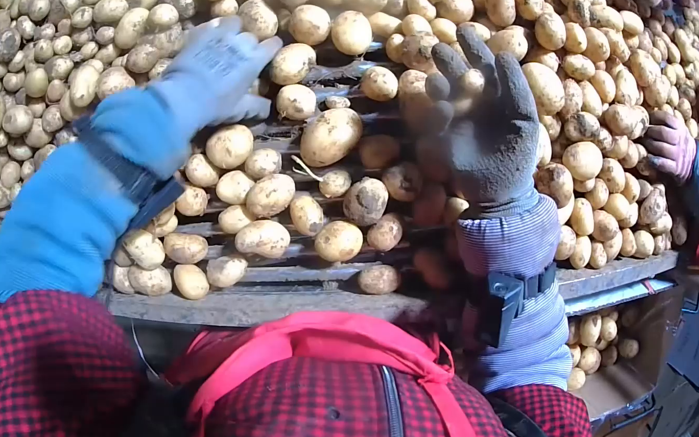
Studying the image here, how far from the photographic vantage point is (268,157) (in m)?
0.34

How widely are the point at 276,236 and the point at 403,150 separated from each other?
17.1cm

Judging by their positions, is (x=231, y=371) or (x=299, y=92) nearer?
(x=231, y=371)

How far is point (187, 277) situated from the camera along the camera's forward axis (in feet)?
1.16

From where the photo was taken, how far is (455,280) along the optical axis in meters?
0.35

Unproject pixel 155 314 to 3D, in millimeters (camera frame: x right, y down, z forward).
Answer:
(-249, 128, 349)

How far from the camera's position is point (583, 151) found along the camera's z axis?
1.004 ft

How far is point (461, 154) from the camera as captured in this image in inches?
10.61

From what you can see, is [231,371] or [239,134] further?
[239,134]

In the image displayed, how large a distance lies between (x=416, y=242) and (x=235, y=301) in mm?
231

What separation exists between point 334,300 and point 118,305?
0.989 ft

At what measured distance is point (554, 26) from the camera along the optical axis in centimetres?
26.8

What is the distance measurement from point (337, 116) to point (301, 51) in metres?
0.09

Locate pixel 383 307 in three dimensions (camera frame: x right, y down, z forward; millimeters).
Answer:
(39, 97, 342)

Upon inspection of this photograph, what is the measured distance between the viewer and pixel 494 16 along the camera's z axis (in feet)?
1.01

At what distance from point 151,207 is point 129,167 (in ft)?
0.23

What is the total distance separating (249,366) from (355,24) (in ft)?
1.16

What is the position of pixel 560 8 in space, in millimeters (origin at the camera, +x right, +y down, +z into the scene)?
(320, -296, 313)

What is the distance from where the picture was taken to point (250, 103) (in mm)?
319

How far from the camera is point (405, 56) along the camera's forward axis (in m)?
0.32
